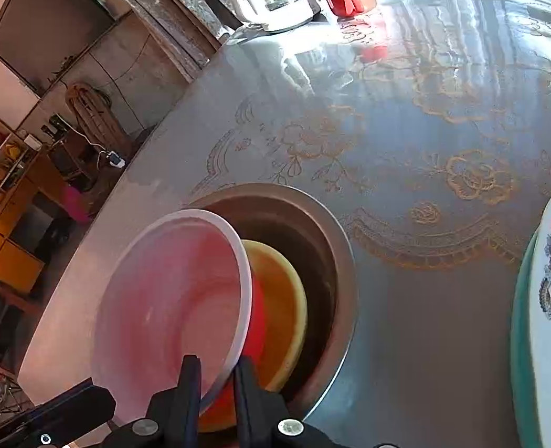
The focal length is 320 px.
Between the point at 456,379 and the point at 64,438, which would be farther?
the point at 456,379

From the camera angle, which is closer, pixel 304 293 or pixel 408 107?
pixel 304 293

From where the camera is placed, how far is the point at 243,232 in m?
0.218

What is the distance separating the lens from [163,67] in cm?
137.3

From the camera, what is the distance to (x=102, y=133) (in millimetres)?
1741

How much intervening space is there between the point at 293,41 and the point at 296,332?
1.776ft

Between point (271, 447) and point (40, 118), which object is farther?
point (40, 118)

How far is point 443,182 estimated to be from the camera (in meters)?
0.214

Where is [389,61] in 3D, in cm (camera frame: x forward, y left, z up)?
(34.9, -14.7, 20.4)

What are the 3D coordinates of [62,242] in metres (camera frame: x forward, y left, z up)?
(2.355, 1.820, -0.107)

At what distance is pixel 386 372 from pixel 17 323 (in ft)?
9.801

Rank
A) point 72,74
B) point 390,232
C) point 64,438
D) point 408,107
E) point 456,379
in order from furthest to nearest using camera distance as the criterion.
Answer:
point 72,74, point 408,107, point 390,232, point 456,379, point 64,438

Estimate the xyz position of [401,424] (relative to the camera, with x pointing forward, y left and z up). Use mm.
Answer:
(132, -69, -96)

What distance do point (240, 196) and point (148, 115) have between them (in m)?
1.696

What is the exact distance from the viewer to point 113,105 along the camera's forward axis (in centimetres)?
162.7

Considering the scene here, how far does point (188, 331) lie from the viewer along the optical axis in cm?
17.8

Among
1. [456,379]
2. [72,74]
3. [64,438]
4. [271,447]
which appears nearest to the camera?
[271,447]

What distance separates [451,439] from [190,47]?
54.26 inches

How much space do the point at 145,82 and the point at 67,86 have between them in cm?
59.8

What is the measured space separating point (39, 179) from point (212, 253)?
2.788 metres

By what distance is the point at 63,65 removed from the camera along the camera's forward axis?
1.420 m

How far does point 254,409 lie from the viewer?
3.10 inches

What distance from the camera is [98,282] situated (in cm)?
32.8
